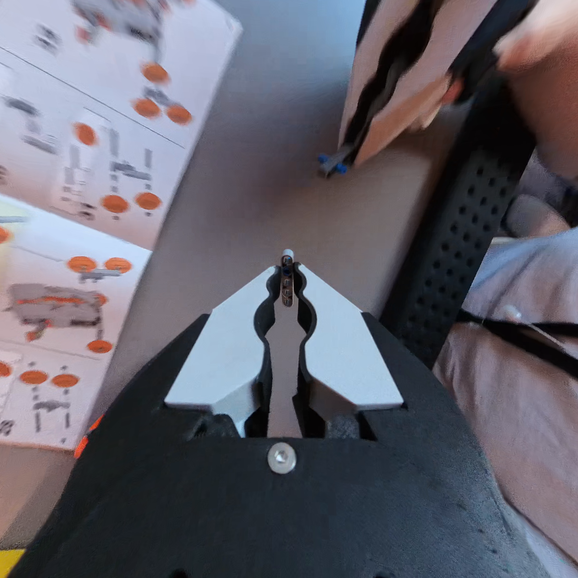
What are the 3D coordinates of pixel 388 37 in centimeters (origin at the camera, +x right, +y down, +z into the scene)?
(6.0, -15.1, 14.6)

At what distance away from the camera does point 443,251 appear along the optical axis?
26.6cm

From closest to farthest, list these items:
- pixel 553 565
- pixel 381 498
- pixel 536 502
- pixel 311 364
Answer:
pixel 381 498 → pixel 311 364 → pixel 553 565 → pixel 536 502

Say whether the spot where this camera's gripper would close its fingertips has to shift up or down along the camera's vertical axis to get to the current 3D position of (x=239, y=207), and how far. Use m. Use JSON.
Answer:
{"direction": "up", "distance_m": 0.056}

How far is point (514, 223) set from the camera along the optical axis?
0.46 meters

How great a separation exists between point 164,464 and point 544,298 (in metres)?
0.35

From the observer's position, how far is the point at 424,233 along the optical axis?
0.876 feet

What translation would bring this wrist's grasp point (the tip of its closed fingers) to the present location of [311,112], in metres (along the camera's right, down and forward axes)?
(0.020, -0.140, 0.059)

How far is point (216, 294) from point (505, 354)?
1.018ft

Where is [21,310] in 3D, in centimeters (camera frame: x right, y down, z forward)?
(-18.6, 1.5, 16.8)

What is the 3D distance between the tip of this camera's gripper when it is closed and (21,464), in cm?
27.2

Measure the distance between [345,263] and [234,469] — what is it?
0.743 feet

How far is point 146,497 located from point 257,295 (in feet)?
0.23

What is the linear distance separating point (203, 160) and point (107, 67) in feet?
0.25

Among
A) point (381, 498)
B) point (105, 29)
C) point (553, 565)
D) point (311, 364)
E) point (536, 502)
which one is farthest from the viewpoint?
point (536, 502)

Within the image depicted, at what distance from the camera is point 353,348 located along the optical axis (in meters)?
0.08

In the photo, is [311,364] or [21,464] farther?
[21,464]

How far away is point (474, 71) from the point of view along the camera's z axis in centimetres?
14.9

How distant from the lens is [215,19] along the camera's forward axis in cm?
17.7

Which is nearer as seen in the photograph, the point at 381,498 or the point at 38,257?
the point at 381,498

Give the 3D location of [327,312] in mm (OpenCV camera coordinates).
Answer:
(15, 9, 96)

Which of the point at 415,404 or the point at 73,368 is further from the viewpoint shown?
the point at 73,368

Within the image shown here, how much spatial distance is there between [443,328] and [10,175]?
0.41m

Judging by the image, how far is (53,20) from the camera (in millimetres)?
151

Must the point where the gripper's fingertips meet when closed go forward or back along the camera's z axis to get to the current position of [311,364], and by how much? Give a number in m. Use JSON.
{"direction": "back", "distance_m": 0.078}

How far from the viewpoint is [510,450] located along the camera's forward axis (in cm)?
23.0

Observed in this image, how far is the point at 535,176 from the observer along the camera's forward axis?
1215 millimetres
